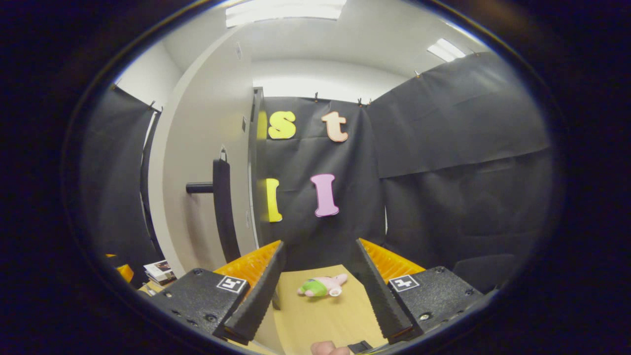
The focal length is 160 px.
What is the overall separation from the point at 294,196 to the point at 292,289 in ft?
2.136

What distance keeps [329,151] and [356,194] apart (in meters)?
0.398

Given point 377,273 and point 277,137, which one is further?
point 277,137

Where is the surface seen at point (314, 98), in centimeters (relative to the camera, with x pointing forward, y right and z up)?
(114.2, -1.7, 77.0)

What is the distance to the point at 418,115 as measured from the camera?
717mm

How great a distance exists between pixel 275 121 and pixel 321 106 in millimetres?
396

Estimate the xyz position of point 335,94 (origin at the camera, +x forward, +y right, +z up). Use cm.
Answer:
(118.8, 16.2, 85.0)

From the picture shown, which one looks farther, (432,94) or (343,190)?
(343,190)

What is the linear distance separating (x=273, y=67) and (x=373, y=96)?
41.11 inches

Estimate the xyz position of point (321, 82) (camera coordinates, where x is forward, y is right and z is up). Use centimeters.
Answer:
(119.2, 4.4, 102.2)

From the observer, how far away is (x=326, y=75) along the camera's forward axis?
48.02 inches

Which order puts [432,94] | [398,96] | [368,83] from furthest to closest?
[368,83] → [398,96] → [432,94]

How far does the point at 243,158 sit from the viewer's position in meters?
0.381

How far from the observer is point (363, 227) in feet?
3.539

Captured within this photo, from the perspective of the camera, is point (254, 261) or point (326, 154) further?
point (326, 154)

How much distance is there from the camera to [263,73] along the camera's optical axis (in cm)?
112.2

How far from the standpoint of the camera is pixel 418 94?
0.667m

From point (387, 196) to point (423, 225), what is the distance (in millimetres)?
369

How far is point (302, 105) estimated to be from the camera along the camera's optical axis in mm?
1104

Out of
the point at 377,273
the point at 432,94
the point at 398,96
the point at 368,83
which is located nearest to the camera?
the point at 377,273

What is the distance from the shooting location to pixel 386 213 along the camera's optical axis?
1.080 m

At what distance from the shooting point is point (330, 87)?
3.933 feet

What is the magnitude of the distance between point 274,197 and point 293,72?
4.315 ft
